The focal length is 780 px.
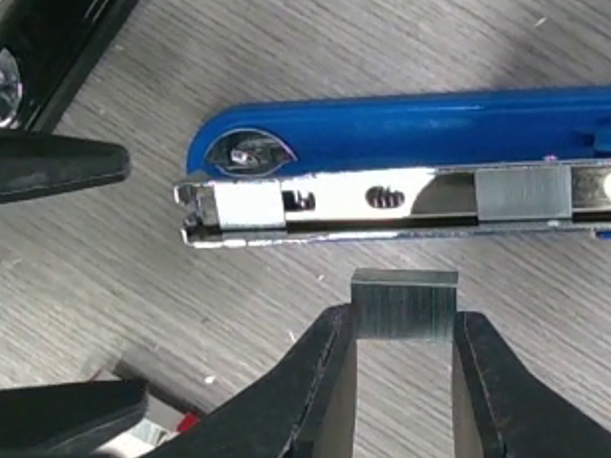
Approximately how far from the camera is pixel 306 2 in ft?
0.63

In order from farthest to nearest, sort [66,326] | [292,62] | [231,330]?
1. [66,326]
2. [231,330]
3. [292,62]

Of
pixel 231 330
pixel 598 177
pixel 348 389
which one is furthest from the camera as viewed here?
pixel 231 330

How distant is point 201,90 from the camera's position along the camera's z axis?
211 millimetres

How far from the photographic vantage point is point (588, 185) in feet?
0.51

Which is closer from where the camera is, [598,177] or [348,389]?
[348,389]

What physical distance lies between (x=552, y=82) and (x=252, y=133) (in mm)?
75

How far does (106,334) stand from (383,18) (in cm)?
13.1

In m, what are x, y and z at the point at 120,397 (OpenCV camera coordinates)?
(-0.043, 0.040, 0.192)

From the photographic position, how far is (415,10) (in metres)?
0.18

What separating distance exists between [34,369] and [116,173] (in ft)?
0.39

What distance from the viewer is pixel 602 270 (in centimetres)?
18.8

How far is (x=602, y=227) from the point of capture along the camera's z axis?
159mm

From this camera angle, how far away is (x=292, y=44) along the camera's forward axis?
198mm

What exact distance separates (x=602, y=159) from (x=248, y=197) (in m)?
0.08

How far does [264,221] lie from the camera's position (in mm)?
183

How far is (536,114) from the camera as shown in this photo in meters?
0.17

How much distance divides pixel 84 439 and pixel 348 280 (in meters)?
0.08

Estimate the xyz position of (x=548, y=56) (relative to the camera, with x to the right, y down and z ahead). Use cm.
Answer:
(5.7, -4.0, 17.6)

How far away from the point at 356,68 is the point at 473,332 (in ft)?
0.30

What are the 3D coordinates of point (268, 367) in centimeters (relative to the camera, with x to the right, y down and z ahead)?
(-1.0, 4.1, 23.4)

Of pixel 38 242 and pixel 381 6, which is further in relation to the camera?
pixel 38 242

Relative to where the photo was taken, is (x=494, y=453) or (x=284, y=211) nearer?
(x=494, y=453)
